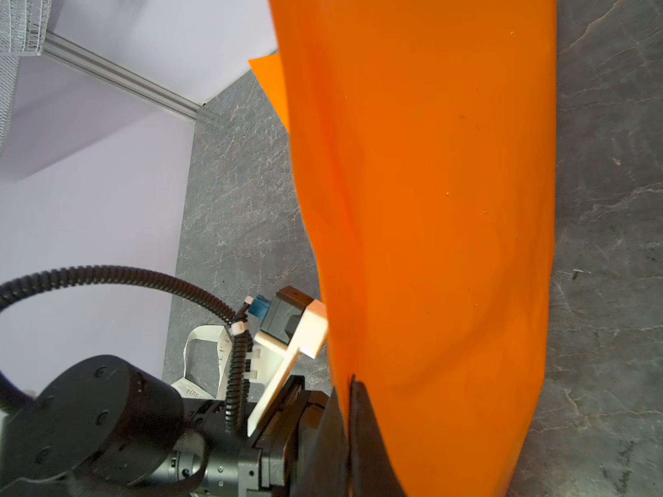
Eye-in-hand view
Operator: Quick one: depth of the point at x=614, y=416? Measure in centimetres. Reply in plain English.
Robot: From where the picture was taken, the point at x=614, y=416 is about 16.3 cm away.
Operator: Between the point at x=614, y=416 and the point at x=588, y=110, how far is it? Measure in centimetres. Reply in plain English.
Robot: A string stretched from the point at x=588, y=110 to the point at x=614, y=416 would measure 19.0 cm.
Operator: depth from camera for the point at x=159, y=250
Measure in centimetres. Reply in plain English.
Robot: The z-distance from the camera to the point at x=159, y=250 is 70.1 cm.
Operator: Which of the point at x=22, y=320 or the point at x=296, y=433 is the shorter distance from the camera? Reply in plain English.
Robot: Measured from the camera, the closer of the point at x=22, y=320 and the point at x=296, y=433 is the point at x=296, y=433.
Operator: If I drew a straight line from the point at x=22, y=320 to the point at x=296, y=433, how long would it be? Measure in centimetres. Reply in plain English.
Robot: The direct distance between the point at x=22, y=320 and the point at x=296, y=433 works out to 65.1 cm.
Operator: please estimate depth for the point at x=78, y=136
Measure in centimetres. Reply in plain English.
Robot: The camera's distance to the point at x=78, y=136 comes out to 60.2 cm.
